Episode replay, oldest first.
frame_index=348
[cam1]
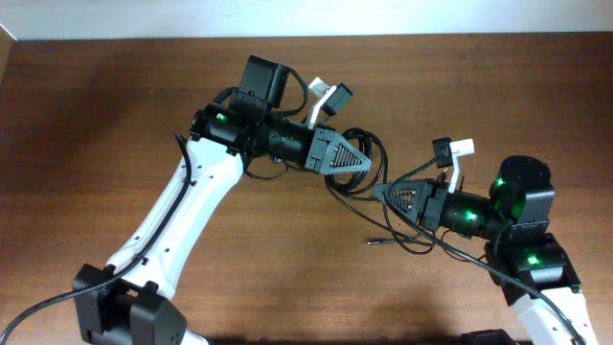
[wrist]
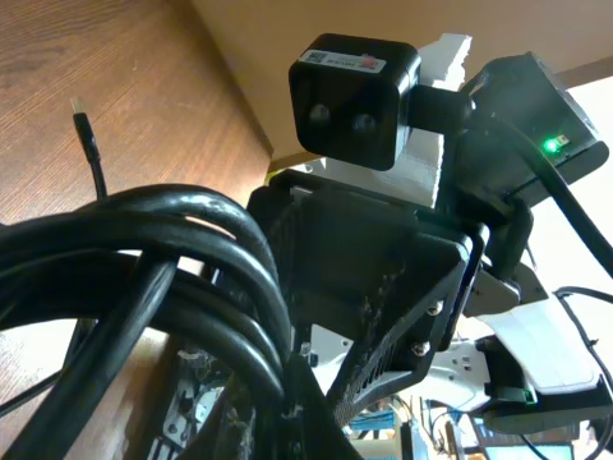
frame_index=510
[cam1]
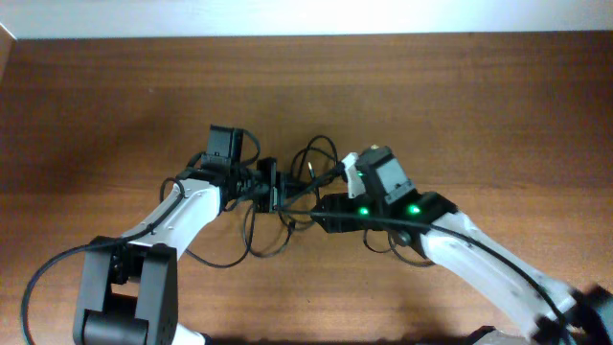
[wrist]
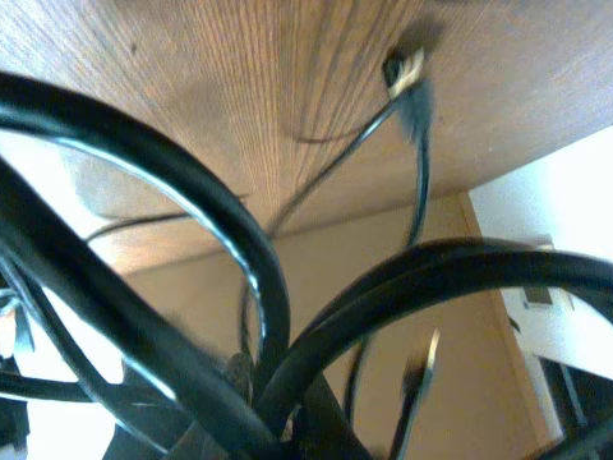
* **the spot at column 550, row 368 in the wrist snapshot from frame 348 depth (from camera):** 388 mm
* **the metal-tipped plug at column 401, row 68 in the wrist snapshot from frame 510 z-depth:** 201 mm
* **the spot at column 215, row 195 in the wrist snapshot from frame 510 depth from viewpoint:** 72 mm
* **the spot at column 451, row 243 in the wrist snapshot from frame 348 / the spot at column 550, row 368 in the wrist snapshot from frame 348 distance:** 310 mm
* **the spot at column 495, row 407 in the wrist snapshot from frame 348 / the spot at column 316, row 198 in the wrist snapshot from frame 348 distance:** 379 mm
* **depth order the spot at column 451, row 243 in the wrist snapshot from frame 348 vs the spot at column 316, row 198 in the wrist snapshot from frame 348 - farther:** The spot at column 316, row 198 in the wrist snapshot from frame 348
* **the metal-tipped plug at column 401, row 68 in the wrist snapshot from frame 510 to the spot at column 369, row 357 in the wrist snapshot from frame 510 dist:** 784 mm
